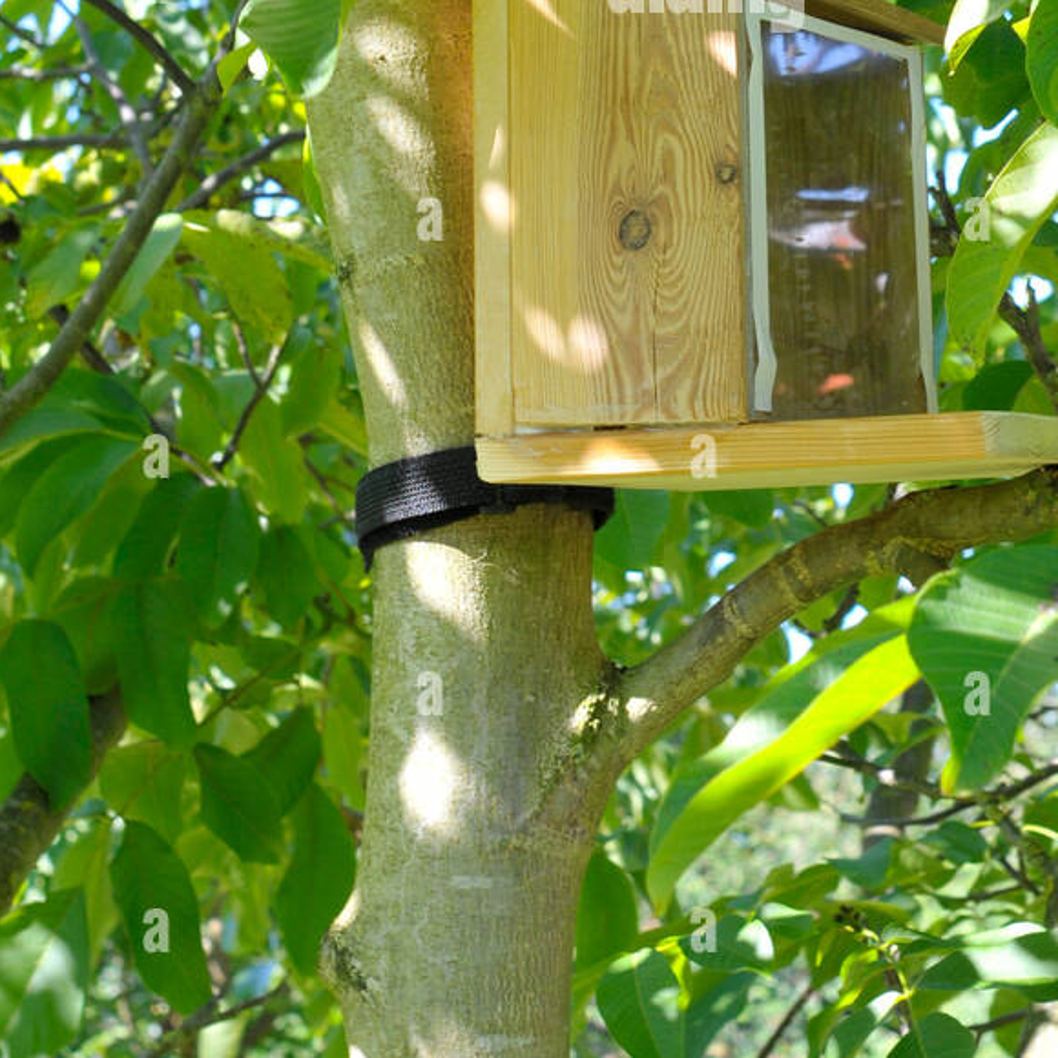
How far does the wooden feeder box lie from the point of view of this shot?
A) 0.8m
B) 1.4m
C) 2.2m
B
